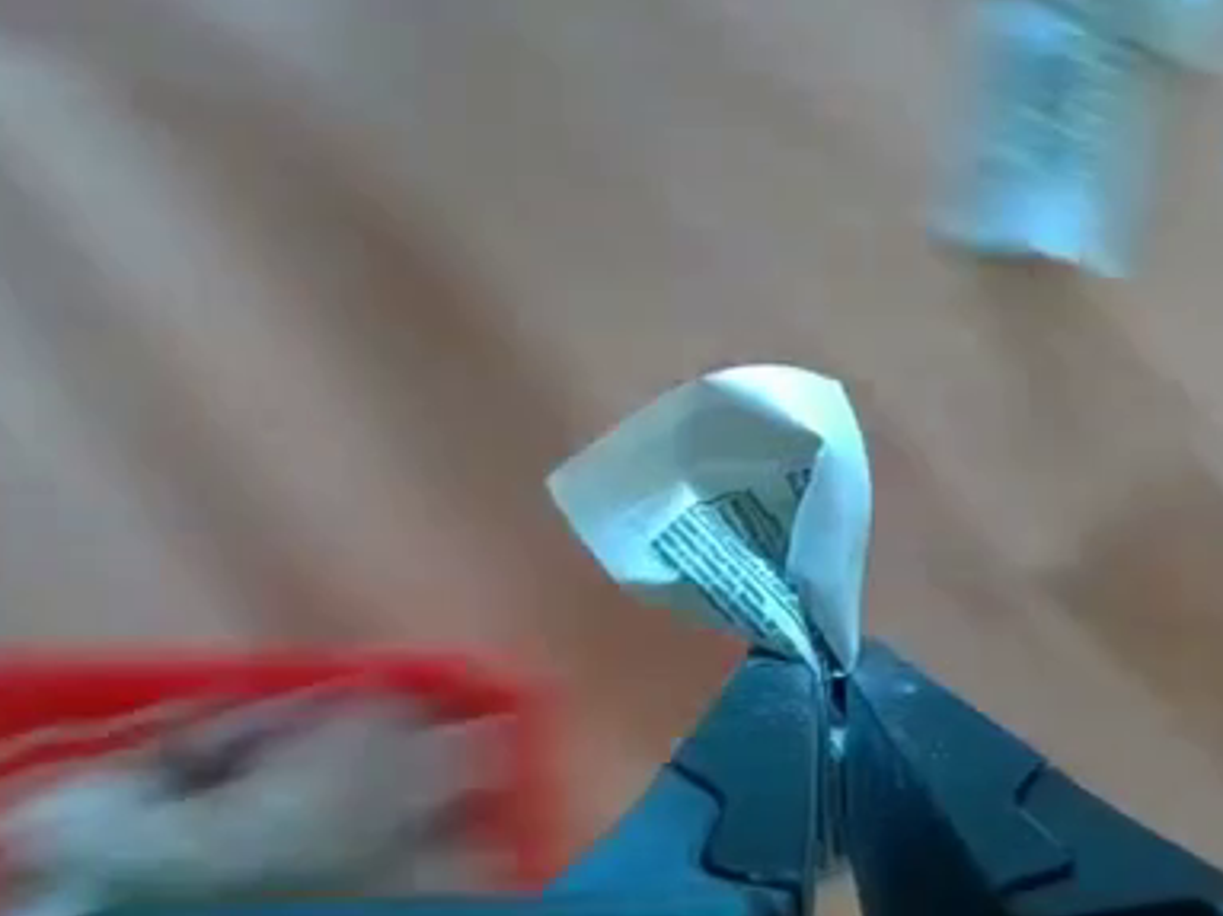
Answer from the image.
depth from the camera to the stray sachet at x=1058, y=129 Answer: 18.7 centimetres
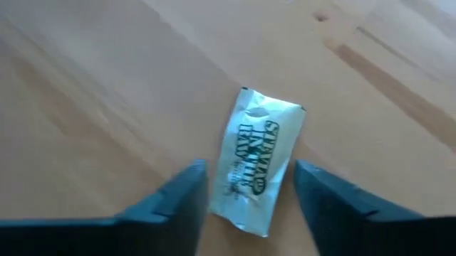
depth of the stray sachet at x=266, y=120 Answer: 9.1 centimetres
